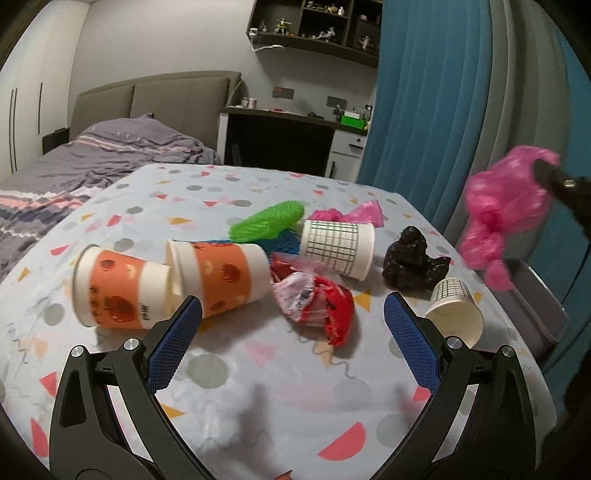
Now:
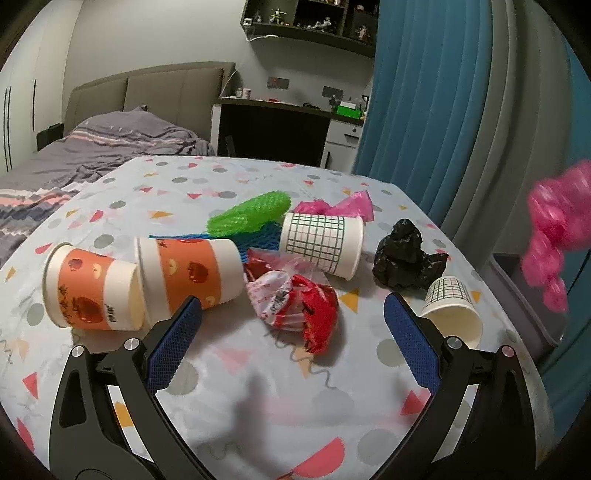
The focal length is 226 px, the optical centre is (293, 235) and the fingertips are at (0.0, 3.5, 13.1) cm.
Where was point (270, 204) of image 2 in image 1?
[288, 212]
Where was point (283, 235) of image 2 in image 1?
[303, 239]
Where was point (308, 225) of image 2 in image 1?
[326, 229]
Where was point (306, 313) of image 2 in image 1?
[329, 309]
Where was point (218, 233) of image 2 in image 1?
[239, 239]
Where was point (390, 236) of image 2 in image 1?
[398, 242]
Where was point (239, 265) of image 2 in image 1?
[266, 267]
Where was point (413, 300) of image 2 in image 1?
[419, 300]
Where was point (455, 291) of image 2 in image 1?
[457, 291]
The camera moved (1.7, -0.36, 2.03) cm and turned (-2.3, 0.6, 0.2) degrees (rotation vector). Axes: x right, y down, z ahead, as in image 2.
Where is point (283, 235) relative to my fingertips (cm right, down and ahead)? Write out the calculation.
In image 1: (303, 239)
Lens distortion: small
Corrected for the turn = (303, 239) rotated by (2.3, -0.6, -0.2) degrees = (301, 230)
Parallax in x = 301 - 283 = 18 px
Pixels from centre = 301 - 293 = 8 px
Depth = (focal length * move right - pixels from centre * move ahead) / parallax = (226 * 1.7 - 8 * 2.03) / 18 = (384.2 - 16.24) / 18 = 367.96 / 18 = 20.4 cm
Right of the camera = (x - centre x) * depth / focal length = (283 - 293) * 20.4 / 226 = -0.9 cm
Down from the camera = (y - centre y) * depth / focal length = (235 - 235) * 20.4 / 226 = 0.0 cm
From the fingertips = (right, down, depth) - fingertips = (-0.9, 0.0, 20.4) - (0.0, 3.5, 13.1) = (-0.9, -3.5, 7.3) cm
Between the fingers? no
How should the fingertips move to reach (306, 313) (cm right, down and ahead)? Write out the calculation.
In image 1: (329, 309)
Lens distortion: too large to triangulate
Estimated depth ~ 15.0 cm
Right of the camera ~ 0.9 cm
Down from the camera ~ 5.4 cm
From the fingertips = (right, down, depth) - fingertips = (0.9, 5.4, 15.0) - (0.0, 3.5, 13.1) = (0.9, 1.9, 1.9) cm
Between the fingers? no
